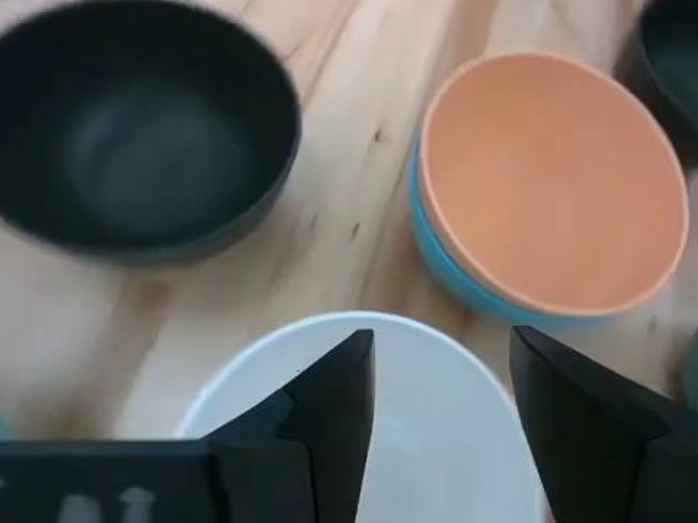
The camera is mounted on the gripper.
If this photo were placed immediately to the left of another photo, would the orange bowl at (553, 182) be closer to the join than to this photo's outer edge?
Yes

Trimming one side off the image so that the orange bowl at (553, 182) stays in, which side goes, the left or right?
Left

